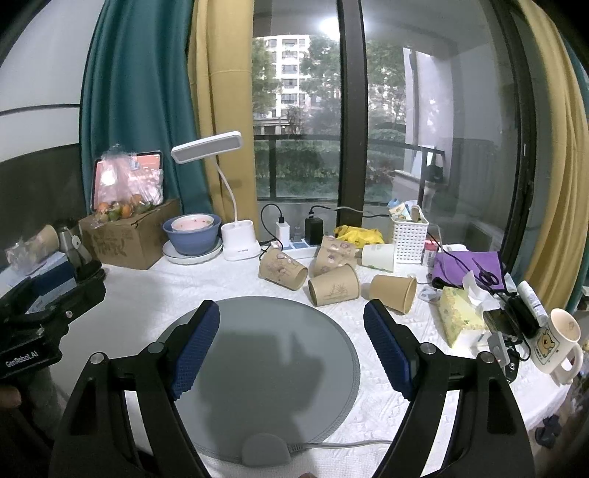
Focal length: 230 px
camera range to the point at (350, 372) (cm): 26.5
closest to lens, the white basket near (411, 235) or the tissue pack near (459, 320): tissue pack
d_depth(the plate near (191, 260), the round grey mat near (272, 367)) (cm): 25.4
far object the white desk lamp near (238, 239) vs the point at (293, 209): point at (293, 209)
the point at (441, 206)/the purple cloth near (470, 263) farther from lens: point at (441, 206)
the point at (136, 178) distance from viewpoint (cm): 52.1
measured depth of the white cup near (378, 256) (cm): 50.2
